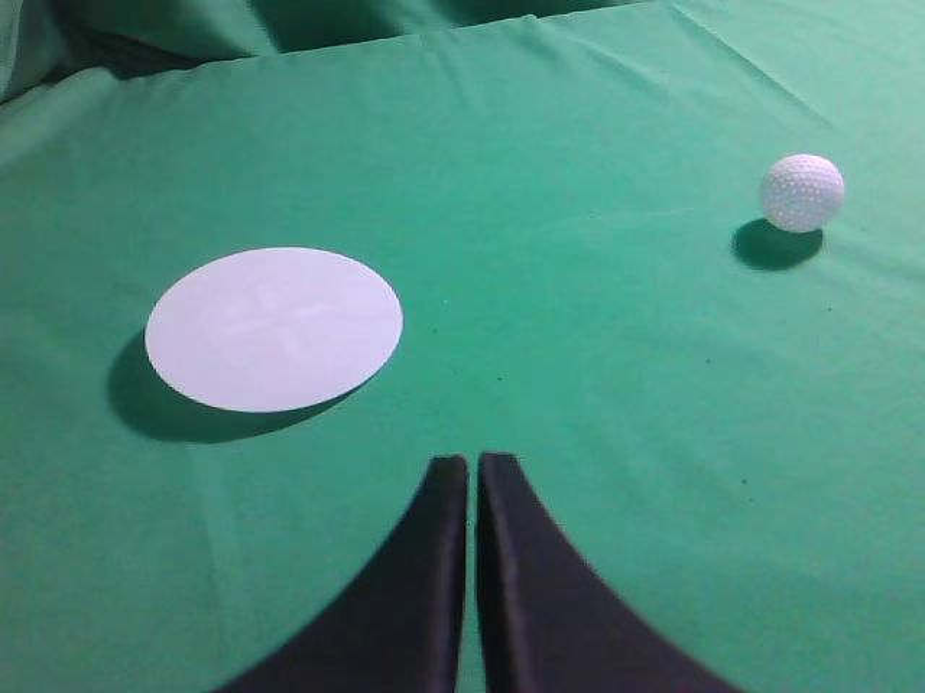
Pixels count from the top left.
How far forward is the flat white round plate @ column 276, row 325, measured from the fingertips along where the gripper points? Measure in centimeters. 22.0 cm ahead.
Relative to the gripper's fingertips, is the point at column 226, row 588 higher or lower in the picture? In the picture, the point at column 226, row 588 appears lower than the gripper's fingertips.
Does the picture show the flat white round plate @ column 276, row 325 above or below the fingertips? The flat white round plate @ column 276, row 325 appears above the fingertips in the picture.
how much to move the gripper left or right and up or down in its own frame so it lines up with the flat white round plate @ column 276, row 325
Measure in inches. You'd move 3.7 in to the left and 2.1 in down.
